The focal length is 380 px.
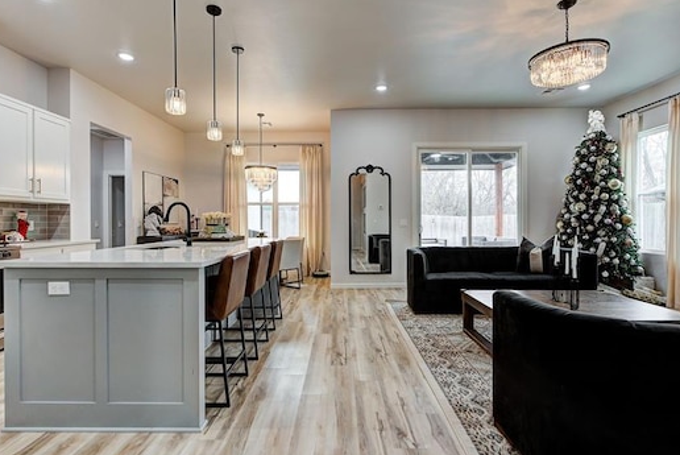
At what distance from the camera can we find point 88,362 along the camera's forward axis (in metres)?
2.11

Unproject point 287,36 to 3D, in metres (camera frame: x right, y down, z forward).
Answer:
(-0.54, -1.97, 3.94)

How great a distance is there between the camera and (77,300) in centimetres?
212

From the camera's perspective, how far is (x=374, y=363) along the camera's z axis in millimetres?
3065

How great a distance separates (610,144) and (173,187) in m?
7.72

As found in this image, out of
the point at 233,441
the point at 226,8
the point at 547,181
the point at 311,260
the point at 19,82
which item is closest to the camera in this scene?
the point at 233,441

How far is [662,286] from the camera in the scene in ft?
17.4

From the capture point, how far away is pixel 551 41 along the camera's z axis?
4.10 meters

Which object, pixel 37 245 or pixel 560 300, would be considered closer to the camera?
pixel 560 300

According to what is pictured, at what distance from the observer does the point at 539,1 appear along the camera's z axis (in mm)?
3333

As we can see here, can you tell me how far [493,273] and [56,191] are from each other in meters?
5.47

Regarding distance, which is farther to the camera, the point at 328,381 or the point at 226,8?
the point at 226,8

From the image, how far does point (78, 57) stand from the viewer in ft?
14.4

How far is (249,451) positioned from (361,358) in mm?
1440

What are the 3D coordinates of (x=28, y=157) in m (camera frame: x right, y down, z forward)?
(-3.33, -0.74, 4.06)

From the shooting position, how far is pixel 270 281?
445 cm

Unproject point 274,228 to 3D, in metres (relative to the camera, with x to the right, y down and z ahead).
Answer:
(-1.44, 0.04, 8.32)

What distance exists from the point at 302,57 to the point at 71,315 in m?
3.57

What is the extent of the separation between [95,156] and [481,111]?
23.8 ft

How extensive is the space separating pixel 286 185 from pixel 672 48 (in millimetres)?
6477

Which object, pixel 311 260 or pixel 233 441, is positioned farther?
pixel 311 260

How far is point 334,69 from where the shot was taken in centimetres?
482

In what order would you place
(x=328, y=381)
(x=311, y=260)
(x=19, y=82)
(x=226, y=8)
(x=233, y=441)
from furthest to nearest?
1. (x=311, y=260)
2. (x=19, y=82)
3. (x=226, y=8)
4. (x=328, y=381)
5. (x=233, y=441)
